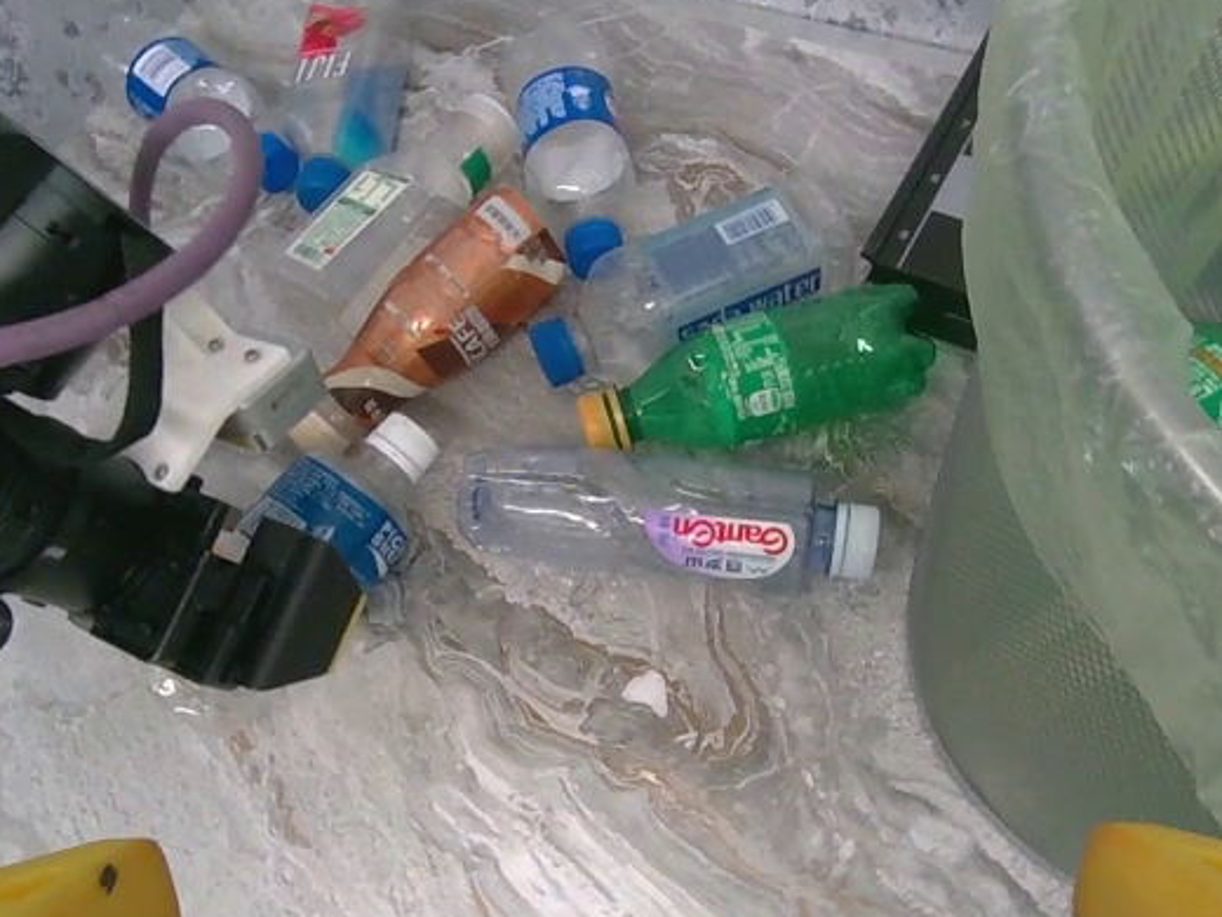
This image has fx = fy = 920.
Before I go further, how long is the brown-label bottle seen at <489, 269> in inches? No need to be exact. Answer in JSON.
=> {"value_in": 5}
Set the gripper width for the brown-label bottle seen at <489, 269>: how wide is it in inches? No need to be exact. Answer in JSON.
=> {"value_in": 2}
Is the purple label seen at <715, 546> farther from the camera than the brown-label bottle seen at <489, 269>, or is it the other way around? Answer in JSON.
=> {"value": "brown-label bottle"}
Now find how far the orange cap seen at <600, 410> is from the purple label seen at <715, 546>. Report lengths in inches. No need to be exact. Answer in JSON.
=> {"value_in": 3}
